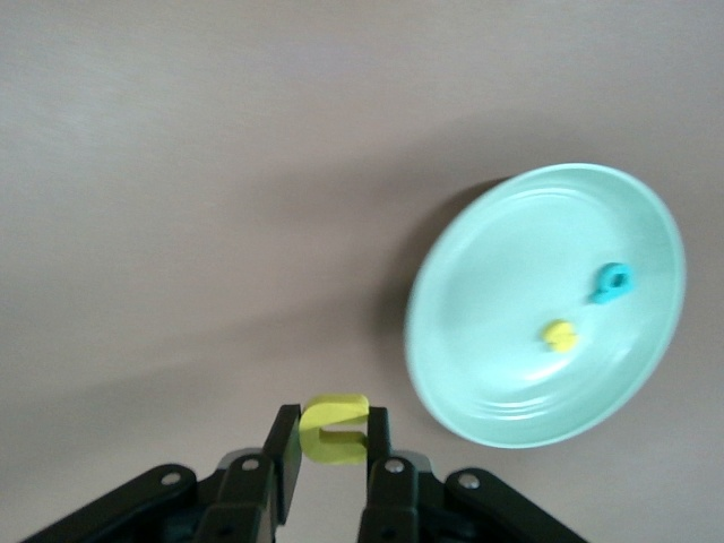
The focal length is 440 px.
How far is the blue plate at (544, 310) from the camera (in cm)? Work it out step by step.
Physical size ≈ 19.7 cm
Edges: (434, 416), (655, 195)
Size in pixels = √((655 - 434)² + (416 - 195)²) = 313 px
Distance = focal length × physical size / size in pixels = 440 × 19.7 / 313 = 27.7 cm
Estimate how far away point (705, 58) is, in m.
0.280
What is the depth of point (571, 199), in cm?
28.4
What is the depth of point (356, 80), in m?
0.243
